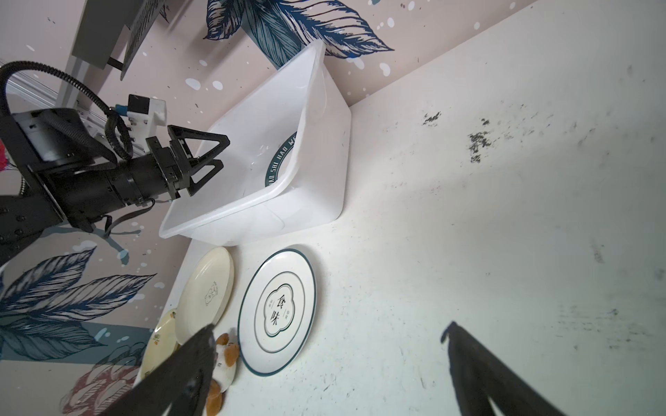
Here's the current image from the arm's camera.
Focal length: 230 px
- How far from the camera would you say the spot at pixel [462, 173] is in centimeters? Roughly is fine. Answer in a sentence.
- Its depth is about 30 cm.
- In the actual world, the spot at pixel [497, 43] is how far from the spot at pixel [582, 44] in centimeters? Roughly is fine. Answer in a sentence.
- They're about 10 cm apart.
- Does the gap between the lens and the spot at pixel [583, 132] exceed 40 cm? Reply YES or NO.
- NO
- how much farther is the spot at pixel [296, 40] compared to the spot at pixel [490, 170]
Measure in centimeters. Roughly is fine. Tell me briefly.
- Roughly 18 cm farther from the camera.
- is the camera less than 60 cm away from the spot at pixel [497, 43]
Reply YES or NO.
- YES
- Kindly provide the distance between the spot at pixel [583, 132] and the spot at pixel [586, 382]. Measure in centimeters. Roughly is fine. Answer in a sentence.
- That's roughly 22 cm.
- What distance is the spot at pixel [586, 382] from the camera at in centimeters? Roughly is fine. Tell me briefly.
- Approximately 17 cm.
